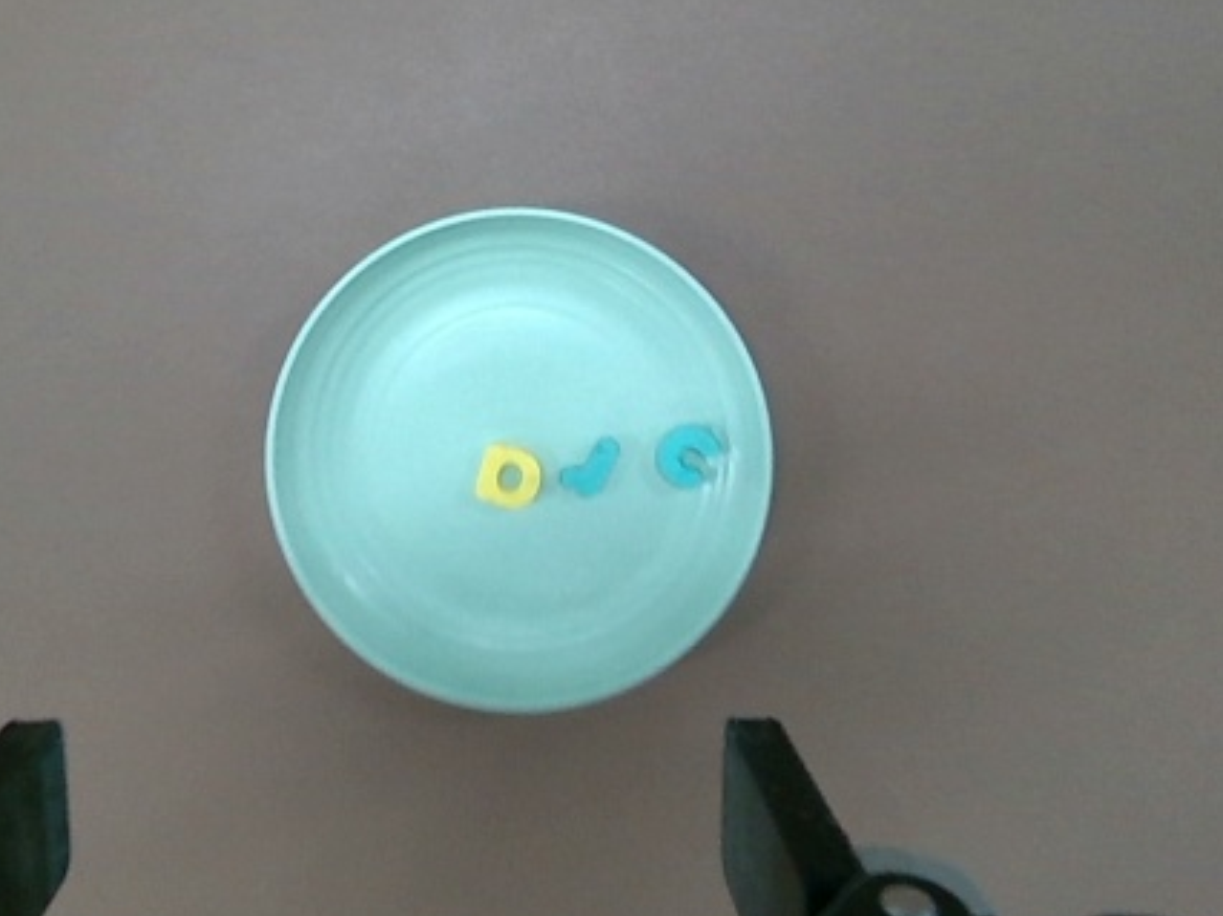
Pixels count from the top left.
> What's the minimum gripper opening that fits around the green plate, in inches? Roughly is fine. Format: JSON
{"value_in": 8}
